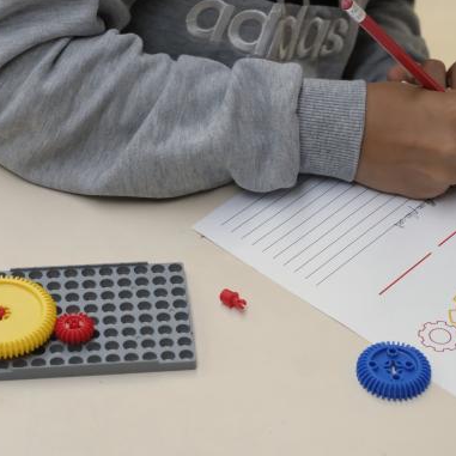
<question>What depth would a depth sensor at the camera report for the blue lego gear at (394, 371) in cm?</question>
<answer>103.1</answer>
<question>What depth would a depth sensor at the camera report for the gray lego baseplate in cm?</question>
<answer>104.0</answer>
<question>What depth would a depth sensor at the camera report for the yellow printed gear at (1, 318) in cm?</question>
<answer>102.2</answer>
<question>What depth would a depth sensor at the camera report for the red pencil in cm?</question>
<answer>118.1</answer>
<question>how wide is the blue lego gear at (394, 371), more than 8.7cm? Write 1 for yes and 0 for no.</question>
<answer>0</answer>
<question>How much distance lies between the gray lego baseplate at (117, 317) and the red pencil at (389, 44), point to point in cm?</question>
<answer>27.4</answer>
